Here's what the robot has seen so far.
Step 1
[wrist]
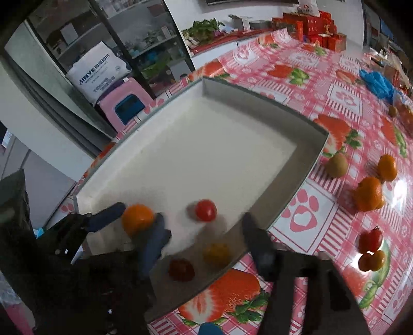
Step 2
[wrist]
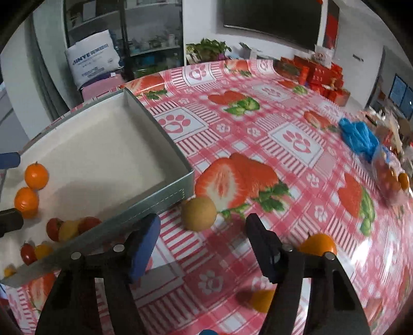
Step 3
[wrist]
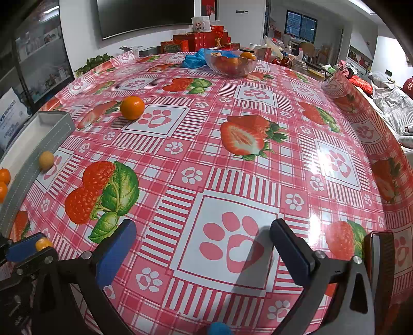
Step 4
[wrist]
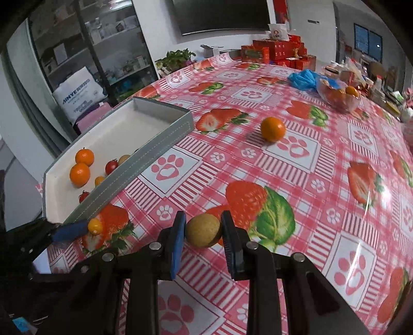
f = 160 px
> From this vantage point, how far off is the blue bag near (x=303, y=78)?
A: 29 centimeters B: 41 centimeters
A
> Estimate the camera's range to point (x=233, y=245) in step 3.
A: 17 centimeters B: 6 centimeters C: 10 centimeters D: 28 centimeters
C
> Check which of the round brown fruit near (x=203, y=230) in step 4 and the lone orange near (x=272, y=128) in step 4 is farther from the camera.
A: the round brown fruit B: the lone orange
B
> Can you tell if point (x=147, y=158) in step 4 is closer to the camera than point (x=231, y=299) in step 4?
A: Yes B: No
B
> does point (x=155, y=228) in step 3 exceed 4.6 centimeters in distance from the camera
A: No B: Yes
B
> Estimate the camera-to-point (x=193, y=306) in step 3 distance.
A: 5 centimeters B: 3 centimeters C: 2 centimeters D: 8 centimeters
D
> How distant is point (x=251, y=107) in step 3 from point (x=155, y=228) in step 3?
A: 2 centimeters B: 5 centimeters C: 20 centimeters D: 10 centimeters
C
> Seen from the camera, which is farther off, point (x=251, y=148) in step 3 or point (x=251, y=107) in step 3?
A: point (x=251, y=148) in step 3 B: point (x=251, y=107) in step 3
B
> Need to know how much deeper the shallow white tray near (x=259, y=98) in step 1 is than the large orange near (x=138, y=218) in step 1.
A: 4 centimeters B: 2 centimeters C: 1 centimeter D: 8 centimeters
A
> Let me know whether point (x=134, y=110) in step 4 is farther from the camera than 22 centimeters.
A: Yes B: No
A
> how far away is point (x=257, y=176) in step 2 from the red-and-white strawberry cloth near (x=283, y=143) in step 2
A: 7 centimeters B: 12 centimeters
A
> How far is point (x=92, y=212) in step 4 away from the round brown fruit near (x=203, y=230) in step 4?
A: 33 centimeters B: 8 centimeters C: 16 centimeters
C
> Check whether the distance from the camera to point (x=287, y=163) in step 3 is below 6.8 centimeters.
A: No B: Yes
A
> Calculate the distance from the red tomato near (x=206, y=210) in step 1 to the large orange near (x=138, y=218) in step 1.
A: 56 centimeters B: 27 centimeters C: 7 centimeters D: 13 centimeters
C
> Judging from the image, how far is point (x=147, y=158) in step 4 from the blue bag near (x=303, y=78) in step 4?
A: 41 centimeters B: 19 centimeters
A
